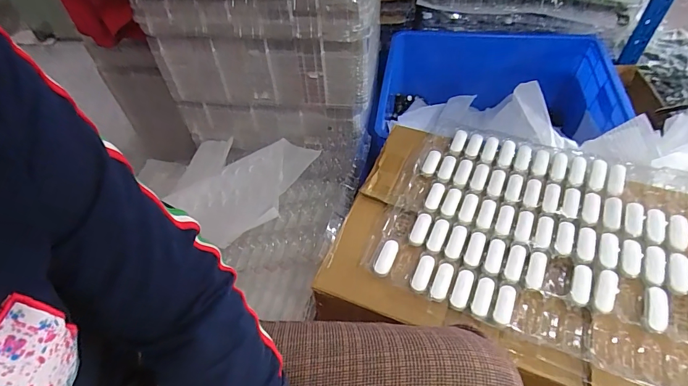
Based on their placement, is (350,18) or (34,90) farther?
(350,18)

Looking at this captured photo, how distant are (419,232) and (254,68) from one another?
0.486 metres

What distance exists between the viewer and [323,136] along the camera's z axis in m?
0.926

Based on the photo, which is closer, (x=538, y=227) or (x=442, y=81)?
(x=538, y=227)

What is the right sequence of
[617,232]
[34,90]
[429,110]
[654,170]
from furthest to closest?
[429,110], [654,170], [617,232], [34,90]

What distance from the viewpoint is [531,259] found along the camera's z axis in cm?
59.8

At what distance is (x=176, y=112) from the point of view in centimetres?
105.2

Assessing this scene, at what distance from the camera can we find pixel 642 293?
1.795 feet

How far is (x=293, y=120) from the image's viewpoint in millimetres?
902

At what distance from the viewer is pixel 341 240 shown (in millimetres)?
656

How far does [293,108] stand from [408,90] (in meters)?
0.574

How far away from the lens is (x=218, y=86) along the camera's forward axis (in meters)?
0.850

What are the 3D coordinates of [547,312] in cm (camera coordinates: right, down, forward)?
(29.4, 17.3, 54.7)

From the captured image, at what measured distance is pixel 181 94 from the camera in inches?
34.89

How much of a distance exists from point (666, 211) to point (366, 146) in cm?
54.8

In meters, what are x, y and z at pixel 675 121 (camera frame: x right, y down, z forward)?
(0.655, -0.142, 0.749)

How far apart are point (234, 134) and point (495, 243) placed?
0.681 meters

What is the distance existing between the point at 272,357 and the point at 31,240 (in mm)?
200

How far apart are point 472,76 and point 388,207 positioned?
778 mm

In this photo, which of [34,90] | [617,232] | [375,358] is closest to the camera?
[34,90]

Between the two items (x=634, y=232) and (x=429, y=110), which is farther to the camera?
(x=429, y=110)

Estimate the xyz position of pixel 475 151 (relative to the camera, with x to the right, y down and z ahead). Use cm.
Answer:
(25.2, -8.0, 72.8)

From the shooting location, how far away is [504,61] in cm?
120.4
